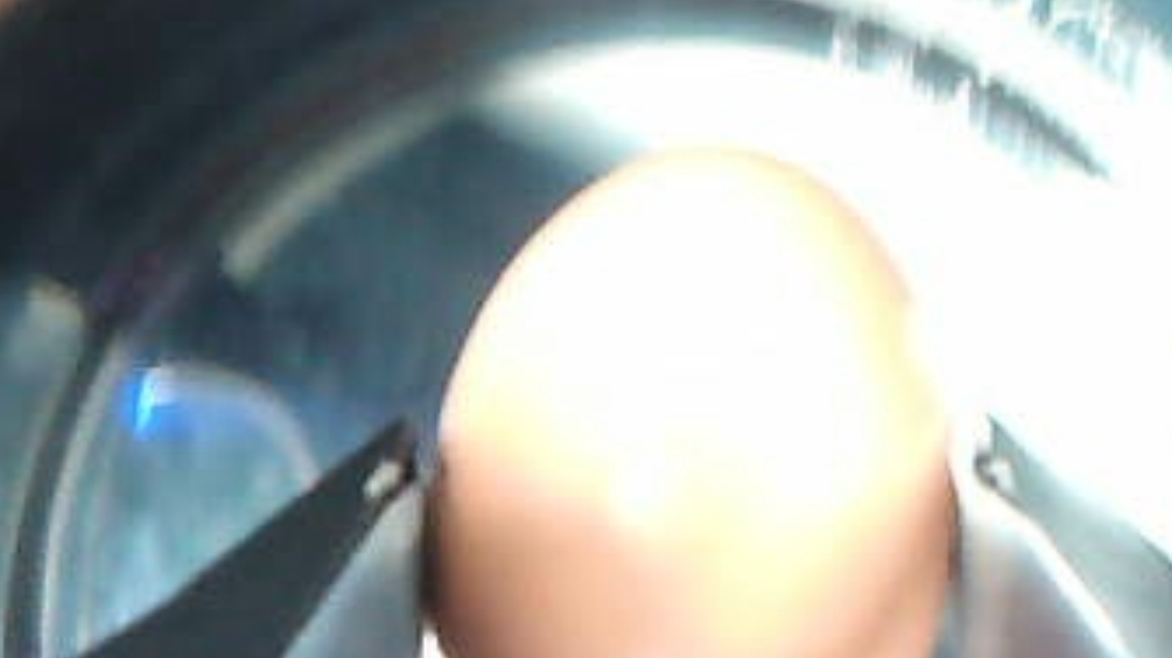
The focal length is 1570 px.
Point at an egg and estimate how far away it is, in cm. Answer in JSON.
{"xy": [690, 502], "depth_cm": 10.6}
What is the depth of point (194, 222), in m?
0.186
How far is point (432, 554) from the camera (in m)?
0.119
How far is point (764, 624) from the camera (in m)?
0.106
